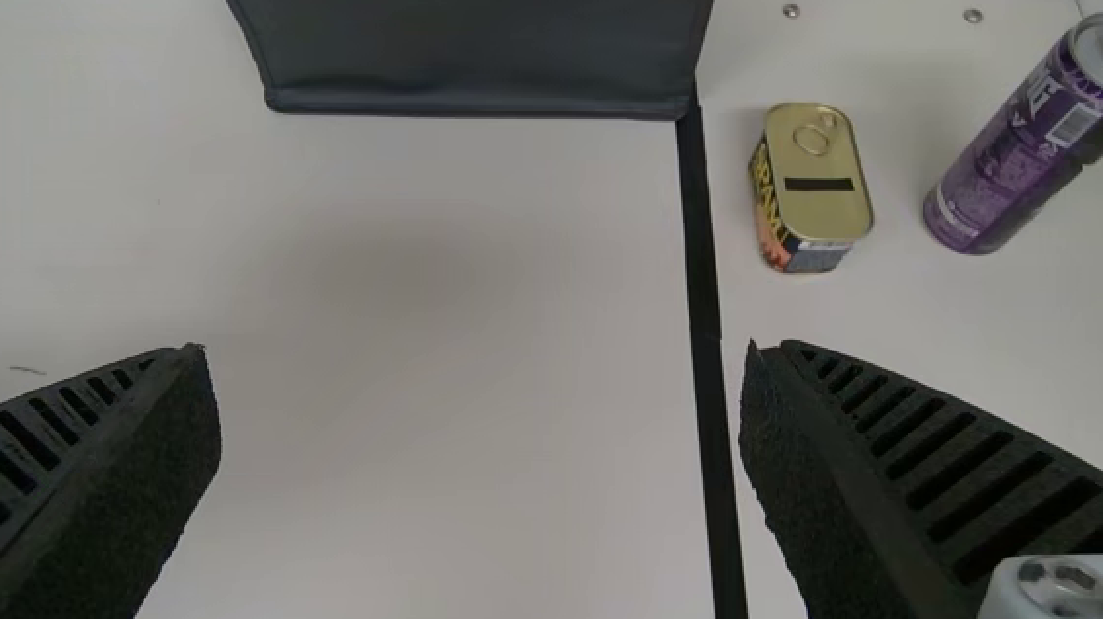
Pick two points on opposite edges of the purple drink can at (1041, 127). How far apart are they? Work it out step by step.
Physical span ~ 5.2 cm
Endpoints: (1013, 95), (1079, 170)
Span in the image = sqrt((1079 - 1013)**2 + (170 - 95)**2) = 100 px
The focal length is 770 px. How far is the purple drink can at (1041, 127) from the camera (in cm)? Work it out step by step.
Distance from the camera = focal length * physical span / span in the image = 770 * 5.2 / 100 = 40.0 cm
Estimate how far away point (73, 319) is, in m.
0.47
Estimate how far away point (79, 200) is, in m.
0.51
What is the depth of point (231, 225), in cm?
49.9
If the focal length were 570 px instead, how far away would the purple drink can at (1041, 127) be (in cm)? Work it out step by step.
Distance from the camera = focal length * physical span / span in the image = 570 * 5.2 / 100 = 29.6 cm
